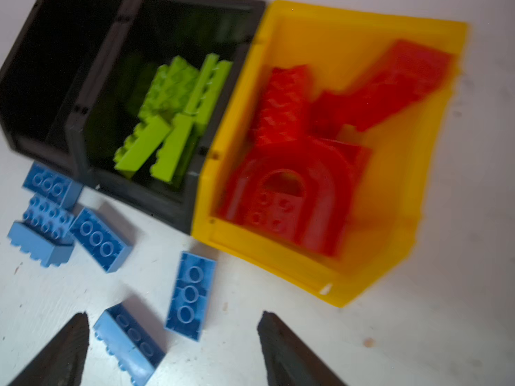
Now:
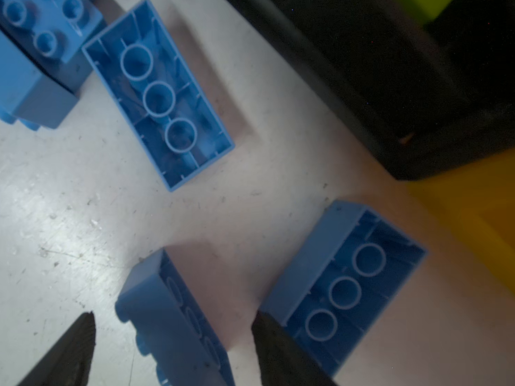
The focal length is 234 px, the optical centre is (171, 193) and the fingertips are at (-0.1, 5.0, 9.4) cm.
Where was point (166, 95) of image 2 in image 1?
[100, 235]
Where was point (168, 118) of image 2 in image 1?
[101, 244]
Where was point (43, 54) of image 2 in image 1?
[56, 238]
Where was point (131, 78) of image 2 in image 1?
[85, 234]
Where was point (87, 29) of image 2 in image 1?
[69, 223]
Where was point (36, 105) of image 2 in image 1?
[55, 256]
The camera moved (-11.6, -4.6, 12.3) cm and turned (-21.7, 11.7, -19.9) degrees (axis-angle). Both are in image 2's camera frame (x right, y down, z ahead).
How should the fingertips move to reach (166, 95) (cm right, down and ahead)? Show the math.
Same point in image 1: (100, 235)
Lens distortion: small
Without the rotation = (100, 235) rotated by (21.7, -11.7, 19.9) degrees = (46, 107)
Shift in x = 46 - 166 = -120 px
Pixels from centre = 46 - 171 = -125 px
Depth = (focal length * move right - pixels from centre * move ahead) / shift = (234 * (-11.6) - (-125) * 12.3) / (-120) = (-2714.4 - (-1537.5)) / (-120) = -1176.9 / (-120) = 9.8 cm
Right of the camera ≈ -0.2 cm
Down from the camera ≈ -3.8 cm
Offset = (right, down, depth) - fingertips = (-0.2, -3.8, 9.8) - (-0.1, 5.0, 9.4) = (-0.1, -8.8, 0.4) cm
Between the fingers? no
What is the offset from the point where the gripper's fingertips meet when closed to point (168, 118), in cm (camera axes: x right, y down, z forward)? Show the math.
Same point in image 1: (101, 244)
Lens distortion: small
Without the rotation = (101, 244) rotated by (21.7, -11.7, 19.9) degrees = (45, 117)
Shift in x = 45 - 168 = -123 px
Pixels from centre = 45 - 171 = -126 px
Depth = (focal length * move right - pixels from centre * move ahead) / shift = (234 * (-11.6) - (-126) * 12.3) / (-123) = (-2714.4 - (-1549.8)) / (-123) = -1164.6 / (-123) = 9.5 cm
Right of the camera ≈ -0.1 cm
Down from the camera ≈ -2.8 cm
Offset = (right, down, depth) - fingertips = (-0.1, -2.8, 9.5) - (-0.1, 5.0, 9.4) = (0.0, -7.8, 0.1) cm
Between the fingers? no
